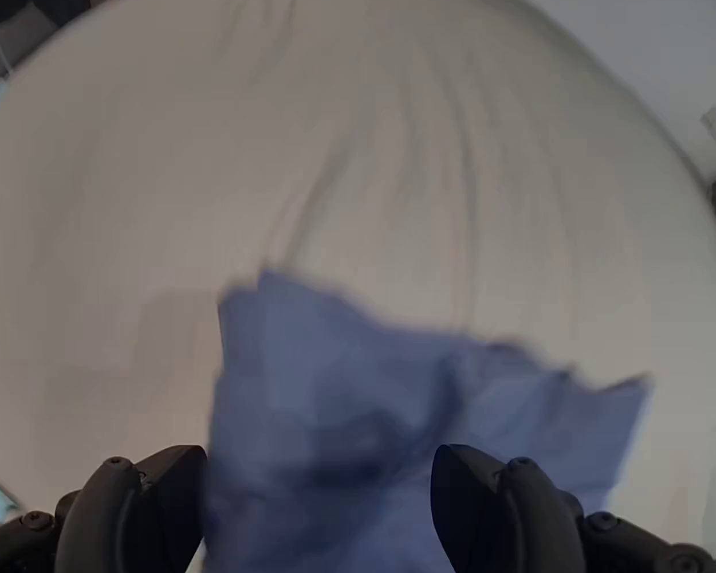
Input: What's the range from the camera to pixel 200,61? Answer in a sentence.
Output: From the lens, pixel 200,61 is about 25.6 centimetres away.
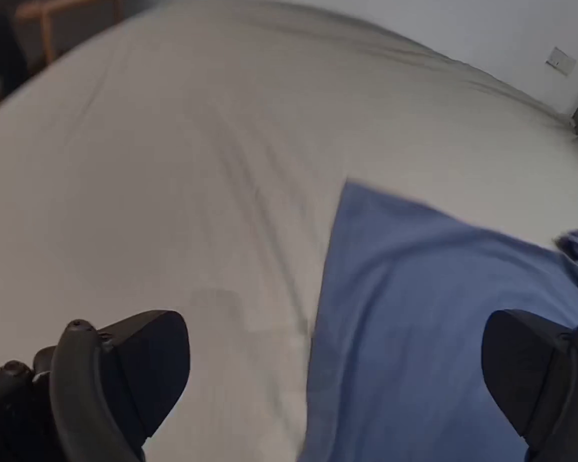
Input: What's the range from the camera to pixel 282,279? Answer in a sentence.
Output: From the lens, pixel 282,279 is about 32.6 centimetres away.
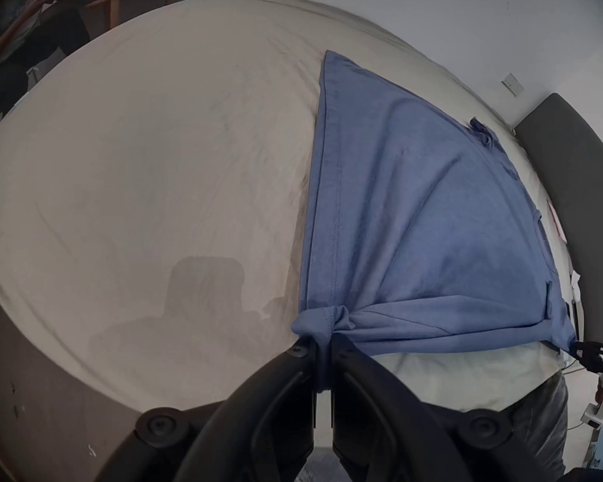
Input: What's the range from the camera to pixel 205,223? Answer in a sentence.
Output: From the lens, pixel 205,223 is about 16.0 centimetres away.
